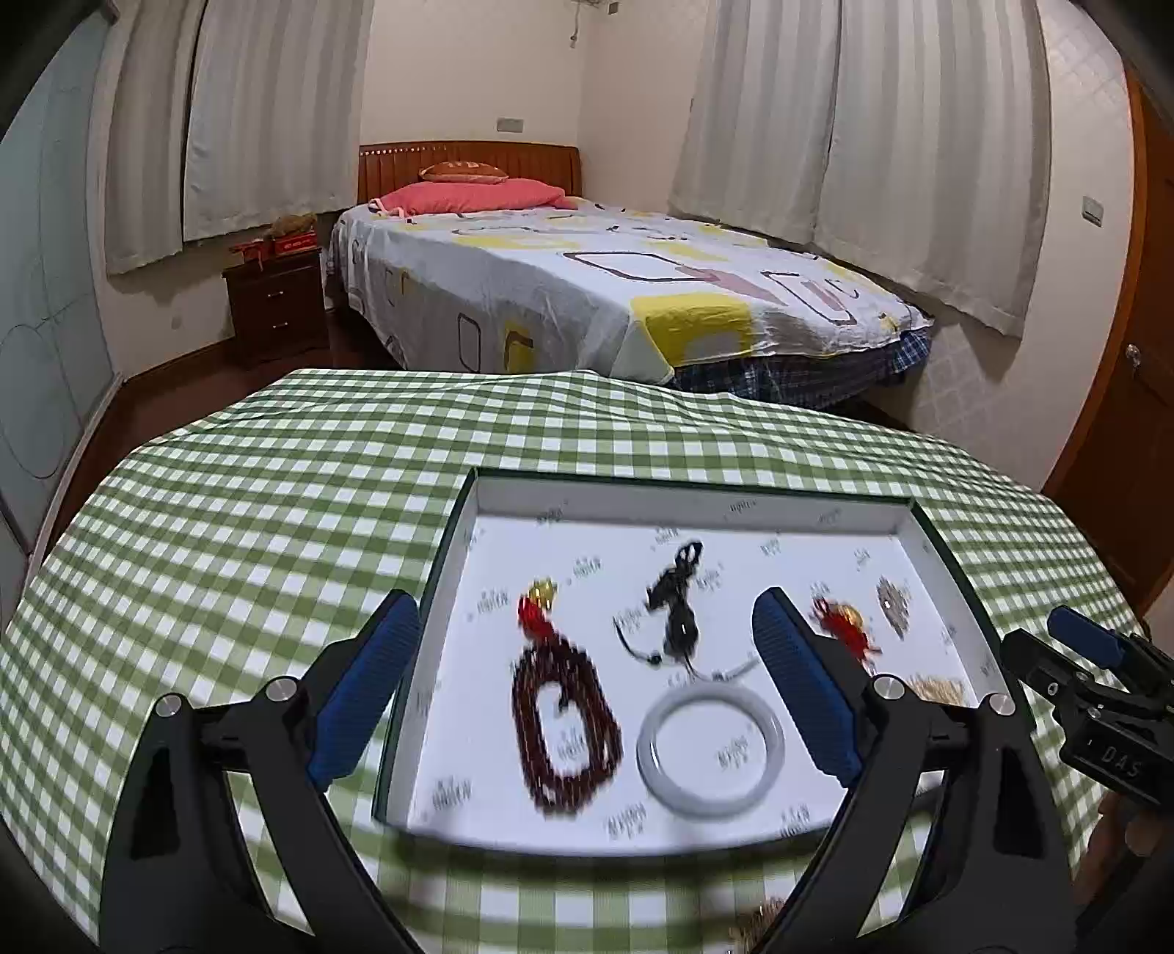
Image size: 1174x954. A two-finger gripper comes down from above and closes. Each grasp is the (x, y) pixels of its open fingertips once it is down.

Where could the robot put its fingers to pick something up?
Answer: [[627, 591], [703, 602]]

